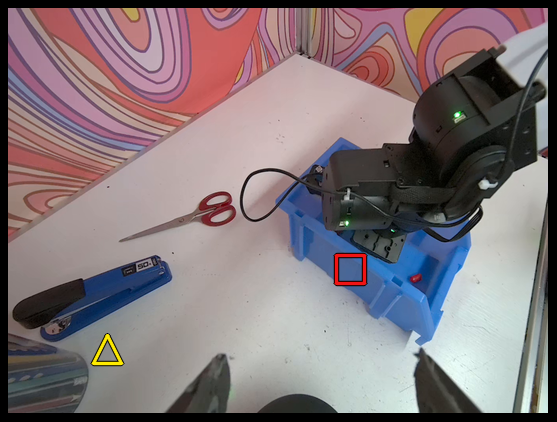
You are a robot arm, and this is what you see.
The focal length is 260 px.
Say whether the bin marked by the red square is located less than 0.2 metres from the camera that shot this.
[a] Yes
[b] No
b
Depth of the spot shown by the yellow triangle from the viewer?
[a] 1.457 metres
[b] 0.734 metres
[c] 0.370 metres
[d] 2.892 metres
c
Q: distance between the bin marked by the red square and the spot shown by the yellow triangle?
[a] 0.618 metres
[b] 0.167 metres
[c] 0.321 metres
c
